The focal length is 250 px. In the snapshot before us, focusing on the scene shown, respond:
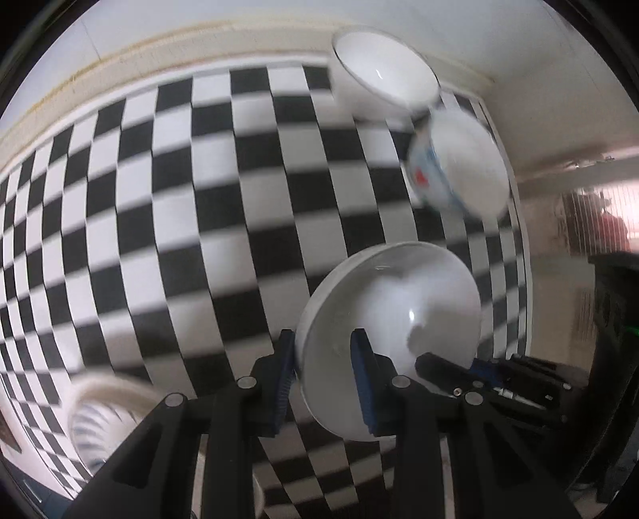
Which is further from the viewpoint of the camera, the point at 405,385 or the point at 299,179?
the point at 299,179

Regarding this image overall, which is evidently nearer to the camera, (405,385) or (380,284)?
(405,385)

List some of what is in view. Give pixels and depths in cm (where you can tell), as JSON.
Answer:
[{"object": "blue-rimmed patterned bowl", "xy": [459, 171]}, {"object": "table", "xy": [200, 199], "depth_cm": 18.7}, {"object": "dark-rimmed white bowl", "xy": [383, 71], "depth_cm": 17.2}, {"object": "plain white bowl", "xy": [399, 315], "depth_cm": 16.1}]

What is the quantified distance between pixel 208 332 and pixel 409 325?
6.33 inches

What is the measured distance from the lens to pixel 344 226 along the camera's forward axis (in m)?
0.223

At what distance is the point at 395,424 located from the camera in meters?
0.064

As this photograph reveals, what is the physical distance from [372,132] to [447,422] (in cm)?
26.2

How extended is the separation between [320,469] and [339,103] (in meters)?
0.408

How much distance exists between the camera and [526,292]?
32.1cm

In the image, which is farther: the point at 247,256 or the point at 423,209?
the point at 423,209

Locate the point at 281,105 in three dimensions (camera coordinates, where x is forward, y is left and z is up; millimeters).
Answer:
(205, 40, 163)

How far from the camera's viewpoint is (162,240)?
177 millimetres

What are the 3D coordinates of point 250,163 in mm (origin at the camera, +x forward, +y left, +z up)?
(198, 64, 93)

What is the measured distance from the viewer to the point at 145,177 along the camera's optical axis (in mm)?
169

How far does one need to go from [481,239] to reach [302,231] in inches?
9.50

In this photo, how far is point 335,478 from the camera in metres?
0.218

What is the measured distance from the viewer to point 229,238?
195 mm

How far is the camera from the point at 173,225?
0.180 meters
